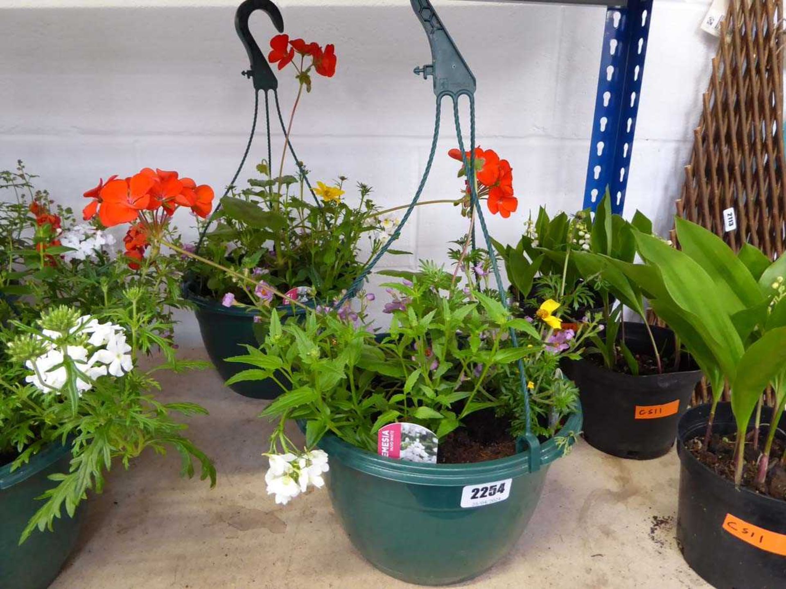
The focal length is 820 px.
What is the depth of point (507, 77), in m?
1.322
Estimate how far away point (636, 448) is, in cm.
110.4
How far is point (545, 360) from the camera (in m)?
0.869
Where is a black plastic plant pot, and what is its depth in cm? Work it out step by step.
Pixel: (633, 401)
Opposite edges: (602, 451), (673, 333)
Size in pixels = sqrt((673 - 602)^2 + (451 - 333)^2) = 138 px
Actual size ≈ 18.3 cm
Depth = focal length * actual size / size in pixels = 820 * 18.3 / 138 = 108.7 cm
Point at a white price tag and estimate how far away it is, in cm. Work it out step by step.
Pixel: (486, 493)
Opposite edges: (461, 500), (511, 483)
Size in pixels = sqrt((511 - 461)^2 + (500 - 483)^2) = 53 px
Actual size ≈ 5.1 cm
Depth = focal length * actual size / size in pixels = 820 * 5.1 / 53 = 78.9 cm
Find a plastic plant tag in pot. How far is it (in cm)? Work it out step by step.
Pixel: (407, 443)
Opposite edges: (377, 437), (436, 448)
Size in pixels = sqrt((436 - 377)^2 + (448 - 437)^2) = 60 px
Actual size ≈ 5.8 cm
Depth = focal length * actual size / size in pixels = 820 * 5.8 / 60 = 79.3 cm
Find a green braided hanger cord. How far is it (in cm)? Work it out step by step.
Pixel: (503, 298)
Opposite edges: (456, 97), (538, 468)
Size in pixels = sqrt((538 - 456)^2 + (468 - 97)^2) = 380 px
Actual size ≈ 36.7 cm
Depth = focal length * actual size / size in pixels = 820 * 36.7 / 380 = 79.2 cm
